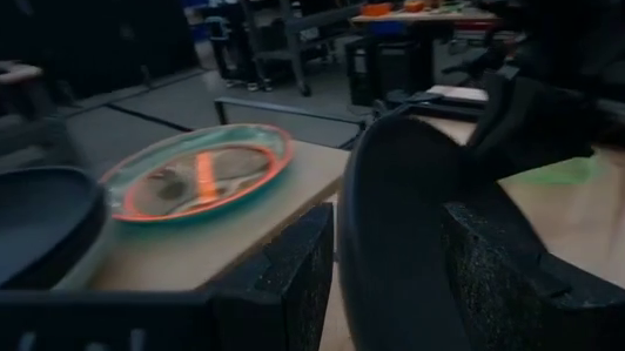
(1) Which direction in the image should the black plate at (41, 202) move to be in line with the gripper? Say right or left.
Solution: right
(2) Is the orange-rimmed plate at (206, 167) to be moved right or left in the image to line up with the gripper, which stays still?
Solution: right
(3) Does the gripper undershoot the orange-rimmed plate at (206, 167) with its fingertips when it advances 40cm in its pointing direction?
Solution: no
